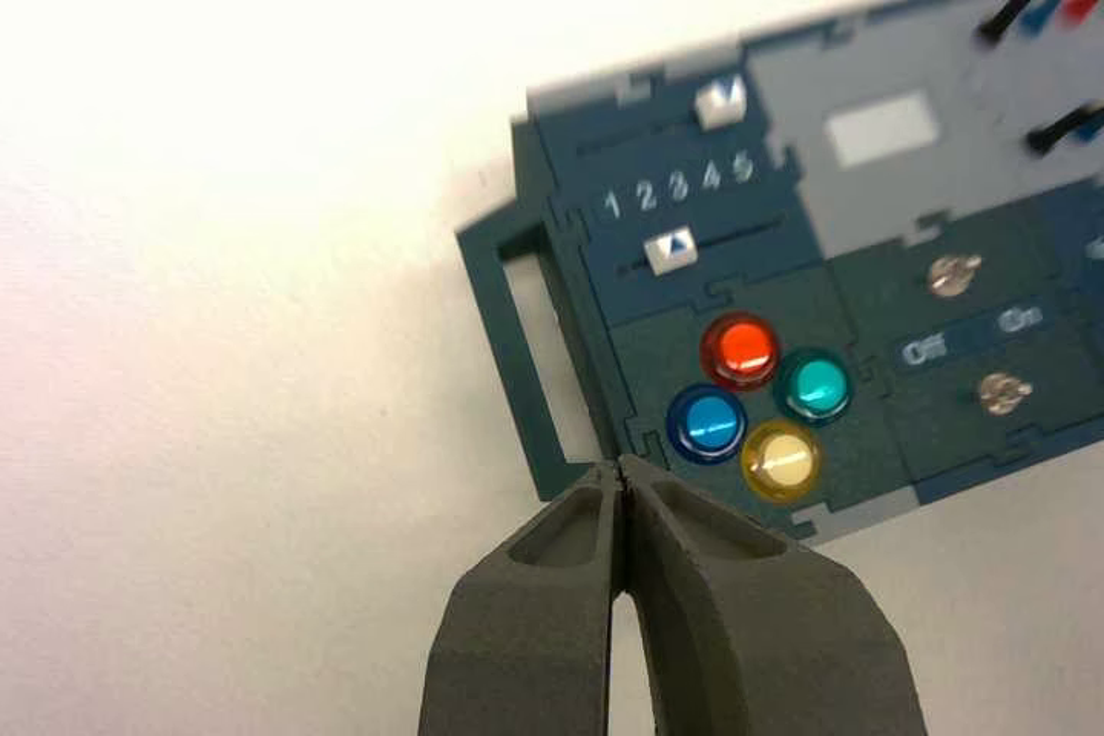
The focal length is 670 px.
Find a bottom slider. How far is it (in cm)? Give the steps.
Position in the image: (673, 250)
Endpoints: (648, 259), (694, 243)
Size in pixels = sqrt((694 - 648)**2 + (259 - 243)**2) = 49 px
Physical size ~ 1.9 cm
Depth = focal length * physical size / size in pixels = 670 * 1.9 / 49 = 26.0 cm
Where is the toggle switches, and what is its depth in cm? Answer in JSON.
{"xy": [951, 275], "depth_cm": 28.3}
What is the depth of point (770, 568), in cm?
8.5
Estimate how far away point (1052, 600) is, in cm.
35.1
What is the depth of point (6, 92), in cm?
36.3
